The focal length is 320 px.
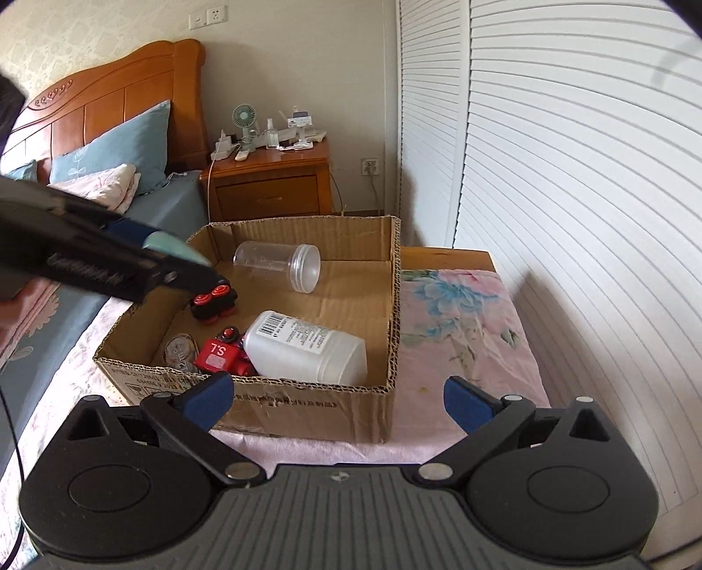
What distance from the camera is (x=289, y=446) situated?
24.4 centimetres

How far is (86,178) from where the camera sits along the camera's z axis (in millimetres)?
913

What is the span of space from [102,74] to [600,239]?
71.07 inches

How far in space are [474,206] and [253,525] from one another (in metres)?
0.731

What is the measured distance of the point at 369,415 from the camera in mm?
204

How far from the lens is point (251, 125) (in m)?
1.164

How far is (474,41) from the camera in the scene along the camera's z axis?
466 mm

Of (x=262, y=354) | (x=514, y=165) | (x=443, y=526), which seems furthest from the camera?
(x=514, y=165)

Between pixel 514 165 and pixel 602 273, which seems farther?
pixel 514 165

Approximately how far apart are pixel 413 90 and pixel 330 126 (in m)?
0.453

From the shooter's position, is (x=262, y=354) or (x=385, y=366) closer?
(x=262, y=354)

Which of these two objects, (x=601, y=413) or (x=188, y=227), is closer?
(x=601, y=413)

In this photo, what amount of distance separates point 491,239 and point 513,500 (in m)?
0.636

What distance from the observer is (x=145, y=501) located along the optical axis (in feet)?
0.137

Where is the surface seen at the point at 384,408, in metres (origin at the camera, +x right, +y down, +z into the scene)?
(0.028, 0.068, 0.197)

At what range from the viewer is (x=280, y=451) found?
0.241 m

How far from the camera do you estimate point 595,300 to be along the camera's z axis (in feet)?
1.037

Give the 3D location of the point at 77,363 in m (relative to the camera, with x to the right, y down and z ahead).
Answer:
(-0.342, 0.081, 0.318)

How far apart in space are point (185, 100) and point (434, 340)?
1.319 m

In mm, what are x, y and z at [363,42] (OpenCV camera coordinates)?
(104, -1116, 1085)

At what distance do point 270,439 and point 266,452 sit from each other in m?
0.012

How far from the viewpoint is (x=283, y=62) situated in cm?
112.0

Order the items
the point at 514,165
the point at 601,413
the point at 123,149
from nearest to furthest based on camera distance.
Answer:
the point at 601,413 → the point at 514,165 → the point at 123,149
